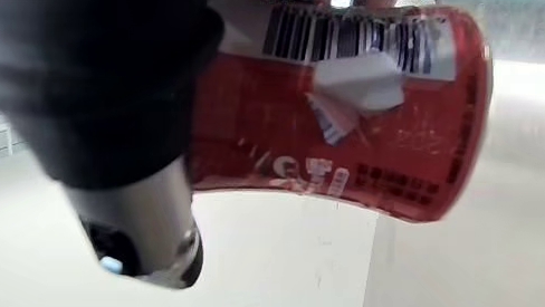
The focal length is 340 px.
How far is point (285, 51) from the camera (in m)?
0.089
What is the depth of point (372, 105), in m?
0.086
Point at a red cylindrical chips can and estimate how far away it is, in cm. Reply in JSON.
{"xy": [402, 160], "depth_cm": 8.7}
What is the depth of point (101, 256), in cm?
7.6
